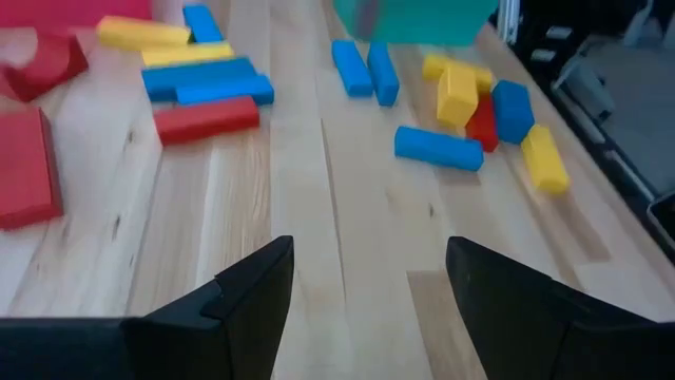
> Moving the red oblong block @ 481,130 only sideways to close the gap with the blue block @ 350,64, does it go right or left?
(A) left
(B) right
A
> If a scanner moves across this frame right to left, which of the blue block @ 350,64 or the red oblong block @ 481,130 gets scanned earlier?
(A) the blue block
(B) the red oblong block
B
